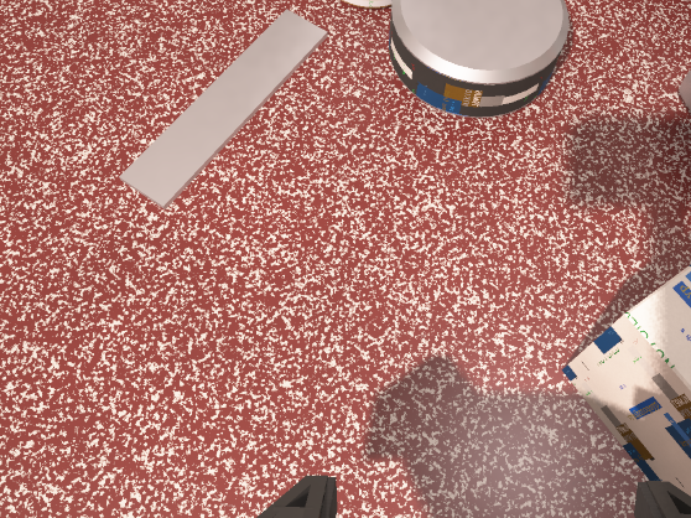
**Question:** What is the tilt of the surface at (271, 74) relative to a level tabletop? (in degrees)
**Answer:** 0

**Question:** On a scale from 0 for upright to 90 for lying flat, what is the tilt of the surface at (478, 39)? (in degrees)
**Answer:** 90

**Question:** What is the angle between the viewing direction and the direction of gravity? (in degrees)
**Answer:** 23

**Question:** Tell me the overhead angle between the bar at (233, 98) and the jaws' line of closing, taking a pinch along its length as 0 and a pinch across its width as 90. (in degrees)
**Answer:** 58

